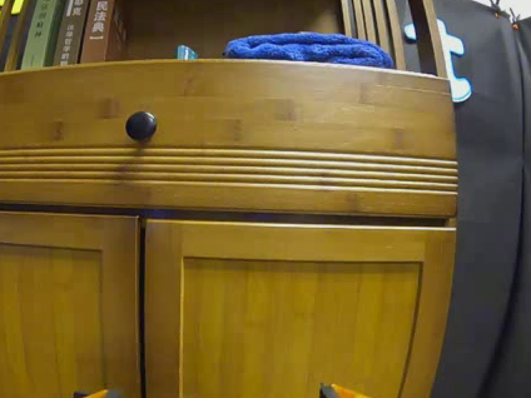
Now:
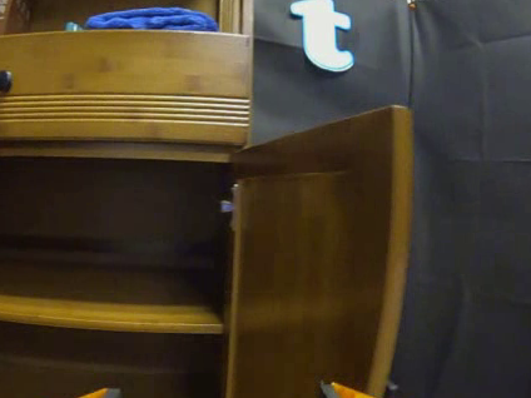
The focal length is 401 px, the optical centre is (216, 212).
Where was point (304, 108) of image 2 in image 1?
hidden
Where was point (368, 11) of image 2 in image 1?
[476, 33]
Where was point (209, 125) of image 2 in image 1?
[420, 195]
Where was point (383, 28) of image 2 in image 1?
[492, 52]
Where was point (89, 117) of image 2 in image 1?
[269, 180]
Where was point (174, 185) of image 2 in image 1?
hidden
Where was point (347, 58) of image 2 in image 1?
[465, 86]
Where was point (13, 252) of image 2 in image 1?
hidden
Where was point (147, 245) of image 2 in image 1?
hidden
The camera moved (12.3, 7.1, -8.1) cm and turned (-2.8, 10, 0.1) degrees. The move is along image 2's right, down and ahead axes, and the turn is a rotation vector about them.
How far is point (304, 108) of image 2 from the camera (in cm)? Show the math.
In image 1: hidden, so can't triangulate
Depth by eye ≈ 102.3 cm
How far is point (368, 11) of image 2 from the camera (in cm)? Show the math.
In image 1: (476, 33)
Lens distortion: too large to triangulate
Depth by eye ≈ 107.1 cm
